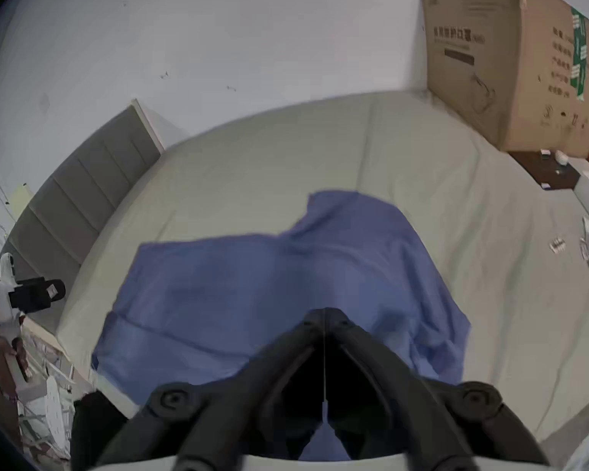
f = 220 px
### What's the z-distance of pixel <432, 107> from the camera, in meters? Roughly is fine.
around 0.58 meters

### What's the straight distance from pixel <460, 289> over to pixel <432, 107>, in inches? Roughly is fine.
around 28 inches

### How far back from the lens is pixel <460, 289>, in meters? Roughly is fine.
around 0.23 meters

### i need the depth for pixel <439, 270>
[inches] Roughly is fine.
around 10 inches

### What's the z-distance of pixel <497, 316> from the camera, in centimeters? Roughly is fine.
around 18 centimeters

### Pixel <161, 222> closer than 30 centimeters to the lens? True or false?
false

